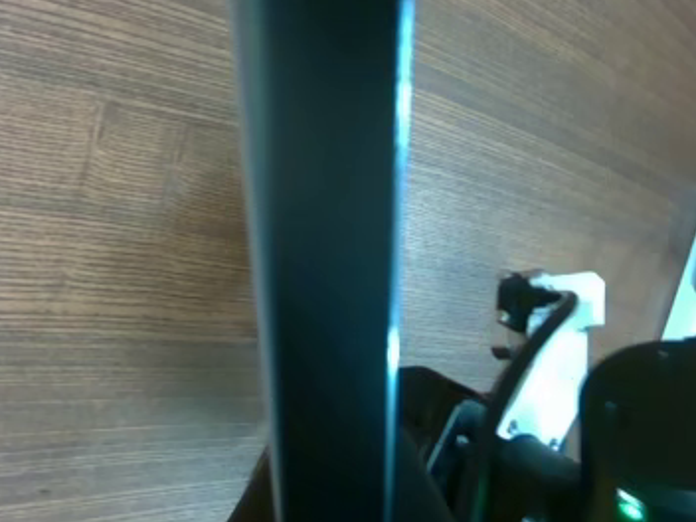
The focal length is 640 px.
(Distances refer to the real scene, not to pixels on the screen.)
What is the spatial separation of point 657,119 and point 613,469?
0.412 metres

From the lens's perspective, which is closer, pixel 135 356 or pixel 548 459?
pixel 548 459

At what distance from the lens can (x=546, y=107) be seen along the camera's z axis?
424 mm

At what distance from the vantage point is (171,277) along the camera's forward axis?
0.998 ft

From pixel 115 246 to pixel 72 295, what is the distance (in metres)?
0.028

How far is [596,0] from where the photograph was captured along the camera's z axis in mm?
425

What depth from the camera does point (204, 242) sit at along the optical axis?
0.309 m

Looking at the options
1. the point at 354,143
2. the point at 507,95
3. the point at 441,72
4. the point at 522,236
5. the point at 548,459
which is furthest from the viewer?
the point at 522,236

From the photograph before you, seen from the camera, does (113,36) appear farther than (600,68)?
No

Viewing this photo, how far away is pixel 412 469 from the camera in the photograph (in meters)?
0.078

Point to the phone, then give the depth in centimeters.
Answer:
[325, 171], 4.3 centimeters

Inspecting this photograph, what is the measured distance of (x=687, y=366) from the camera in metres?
0.190

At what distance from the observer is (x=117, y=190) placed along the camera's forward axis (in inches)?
10.99

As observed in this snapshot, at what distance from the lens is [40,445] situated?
290 millimetres

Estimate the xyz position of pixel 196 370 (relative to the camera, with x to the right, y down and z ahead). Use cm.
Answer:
(-7.6, 5.5, 32.5)

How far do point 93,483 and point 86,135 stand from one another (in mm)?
165

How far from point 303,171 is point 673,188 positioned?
57.6 centimetres

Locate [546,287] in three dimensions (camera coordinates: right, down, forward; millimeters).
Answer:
(86, 11, 279)
